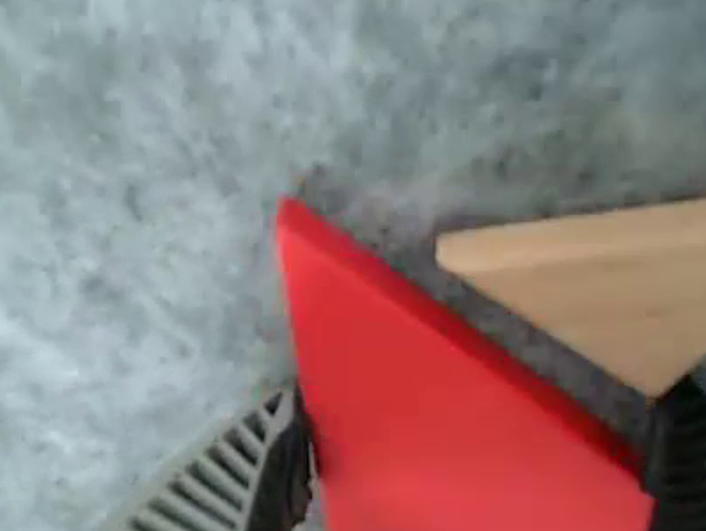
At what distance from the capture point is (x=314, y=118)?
98 millimetres

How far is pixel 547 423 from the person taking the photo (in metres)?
0.104

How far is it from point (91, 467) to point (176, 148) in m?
0.067

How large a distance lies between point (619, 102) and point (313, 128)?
0.118ft

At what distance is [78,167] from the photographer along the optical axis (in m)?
0.108

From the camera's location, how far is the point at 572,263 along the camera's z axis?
8.8 cm

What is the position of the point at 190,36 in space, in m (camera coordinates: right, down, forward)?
(-0.019, -0.026, 0.095)

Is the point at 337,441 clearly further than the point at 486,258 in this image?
Yes

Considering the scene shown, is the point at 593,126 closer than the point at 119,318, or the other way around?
the point at 593,126

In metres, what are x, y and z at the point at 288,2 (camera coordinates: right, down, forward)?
(-0.007, -0.029, 0.091)

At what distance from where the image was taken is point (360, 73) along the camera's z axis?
0.094m

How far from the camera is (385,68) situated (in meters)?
0.093

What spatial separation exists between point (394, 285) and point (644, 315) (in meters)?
0.030

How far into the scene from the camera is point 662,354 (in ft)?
0.312

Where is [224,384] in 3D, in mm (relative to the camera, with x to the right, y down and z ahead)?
(-20, 19, 125)

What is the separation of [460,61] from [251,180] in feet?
0.103

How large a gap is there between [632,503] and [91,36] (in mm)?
92

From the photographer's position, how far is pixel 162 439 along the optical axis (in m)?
0.133

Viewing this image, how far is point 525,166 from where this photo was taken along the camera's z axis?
0.308 ft
